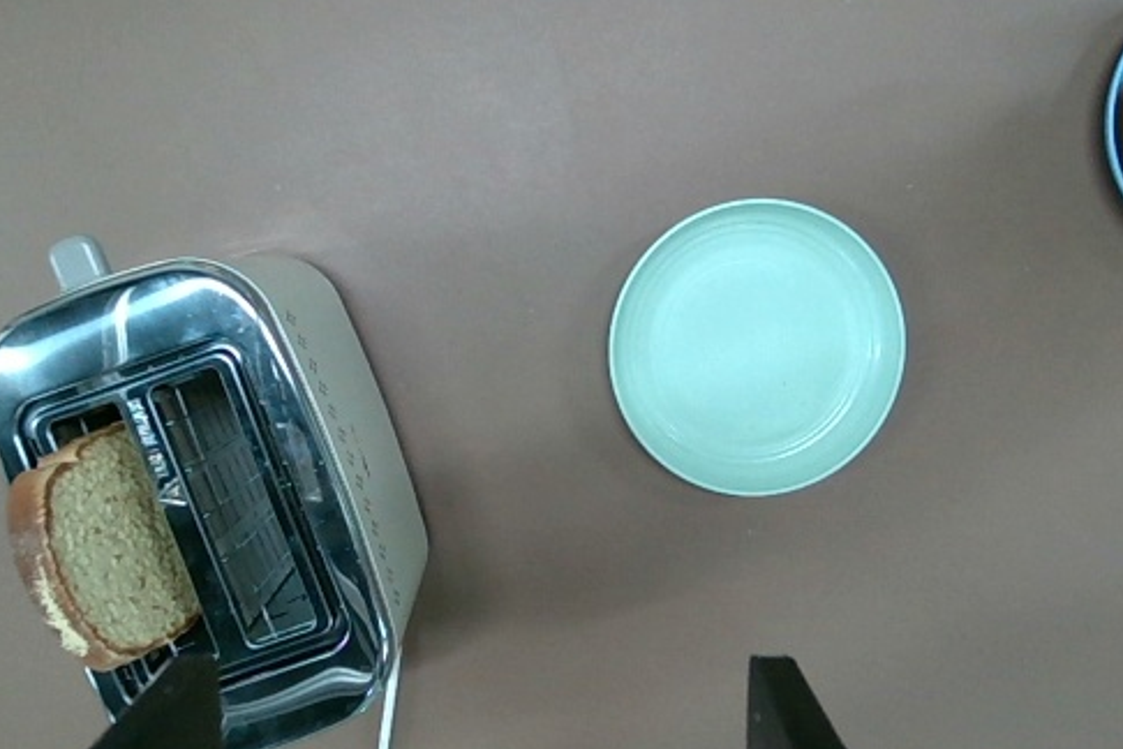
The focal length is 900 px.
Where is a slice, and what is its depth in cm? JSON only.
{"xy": [98, 555], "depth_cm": 40.9}
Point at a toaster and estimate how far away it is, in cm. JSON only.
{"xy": [236, 371], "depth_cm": 42.9}
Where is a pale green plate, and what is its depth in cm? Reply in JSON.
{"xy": [759, 324], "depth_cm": 60.9}
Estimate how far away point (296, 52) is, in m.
0.589
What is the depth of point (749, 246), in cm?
60.2
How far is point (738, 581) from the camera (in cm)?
63.3
